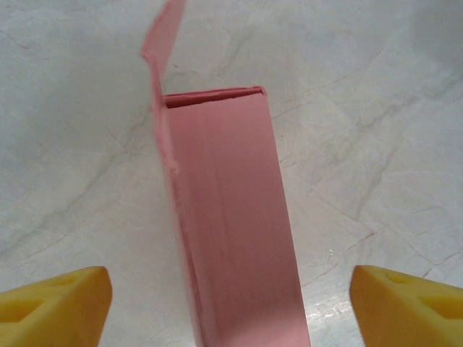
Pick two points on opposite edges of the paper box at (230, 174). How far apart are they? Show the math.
Actual size ≈ 4.0 cm
Endpoints: (168, 186), (278, 166)
Size in pixels = √((278 - 168)² + (186 - 166)²) = 112 px
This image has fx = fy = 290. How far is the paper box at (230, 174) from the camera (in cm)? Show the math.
Distance from the camera = focal length · actual size / size in pixels = 290 · 4.0 / 112 = 10.4 cm
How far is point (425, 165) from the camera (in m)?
0.219
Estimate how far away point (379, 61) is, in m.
0.218
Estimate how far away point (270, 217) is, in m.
0.102
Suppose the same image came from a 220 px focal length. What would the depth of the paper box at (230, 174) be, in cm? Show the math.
Distance from the camera = focal length · actual size / size in pixels = 220 · 4.0 / 112 = 7.9 cm
